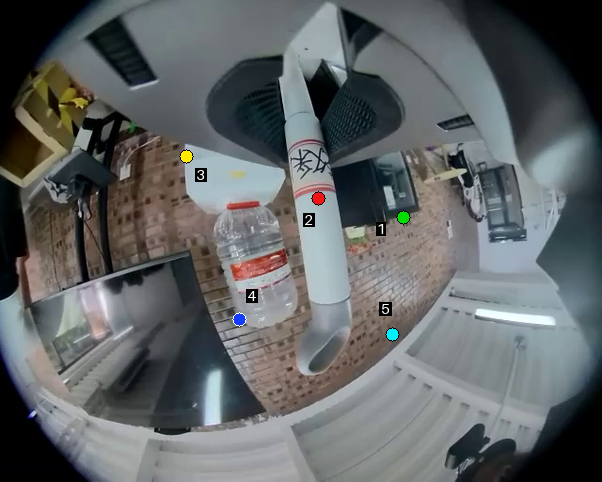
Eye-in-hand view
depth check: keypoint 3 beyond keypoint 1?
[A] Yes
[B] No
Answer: B
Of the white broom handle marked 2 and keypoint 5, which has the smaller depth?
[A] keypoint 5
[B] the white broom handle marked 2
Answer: B
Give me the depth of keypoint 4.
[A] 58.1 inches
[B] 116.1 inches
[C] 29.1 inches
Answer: C
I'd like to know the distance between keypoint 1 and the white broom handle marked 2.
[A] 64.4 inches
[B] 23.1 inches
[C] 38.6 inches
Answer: A
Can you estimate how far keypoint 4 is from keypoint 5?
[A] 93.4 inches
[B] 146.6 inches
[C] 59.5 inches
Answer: C
